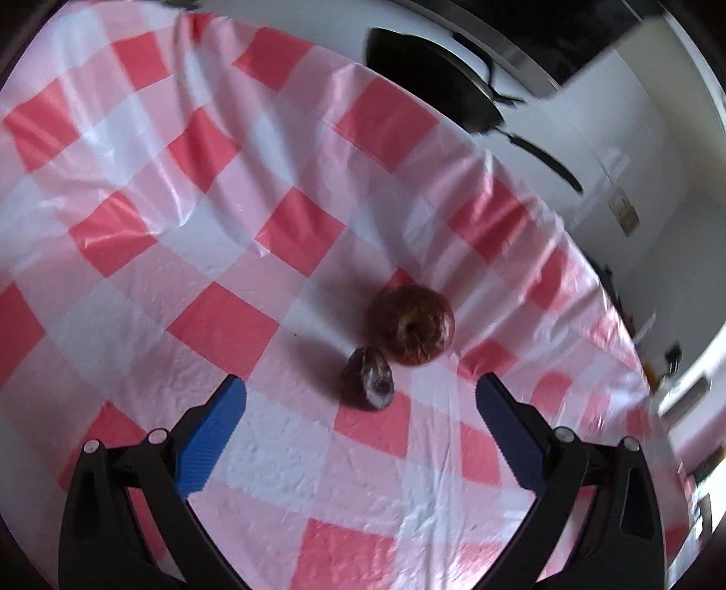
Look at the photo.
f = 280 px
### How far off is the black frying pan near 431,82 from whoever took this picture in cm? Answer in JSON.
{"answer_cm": 33}

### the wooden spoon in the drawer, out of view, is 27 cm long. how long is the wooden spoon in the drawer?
27 cm

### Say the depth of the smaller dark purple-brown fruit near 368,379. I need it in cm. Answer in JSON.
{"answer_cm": 16}

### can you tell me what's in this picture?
a gripper is reaching toward a round dark-red fruit and a smaller dark brown one on a red-and-white checked cloth, with a kitchen-like area behind.

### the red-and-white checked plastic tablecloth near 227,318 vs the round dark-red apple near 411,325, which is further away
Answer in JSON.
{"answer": "round dark-red apple"}

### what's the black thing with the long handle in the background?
it looks like a black frying pan.

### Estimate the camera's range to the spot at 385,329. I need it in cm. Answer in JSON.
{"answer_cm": 20}

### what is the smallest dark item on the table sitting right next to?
it's next to a round, dark-red fruit.

